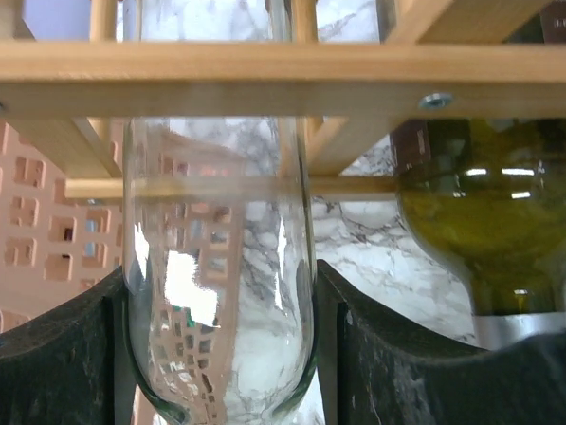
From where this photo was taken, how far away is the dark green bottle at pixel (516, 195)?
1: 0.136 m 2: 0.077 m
1
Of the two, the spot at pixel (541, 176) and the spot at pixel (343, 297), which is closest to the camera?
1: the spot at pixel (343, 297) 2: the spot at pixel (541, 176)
1
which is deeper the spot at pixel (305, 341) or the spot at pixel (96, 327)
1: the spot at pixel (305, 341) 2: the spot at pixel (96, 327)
1
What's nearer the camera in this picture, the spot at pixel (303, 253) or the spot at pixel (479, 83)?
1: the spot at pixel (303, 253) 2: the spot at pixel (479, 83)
2
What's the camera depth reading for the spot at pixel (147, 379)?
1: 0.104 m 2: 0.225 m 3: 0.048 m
1
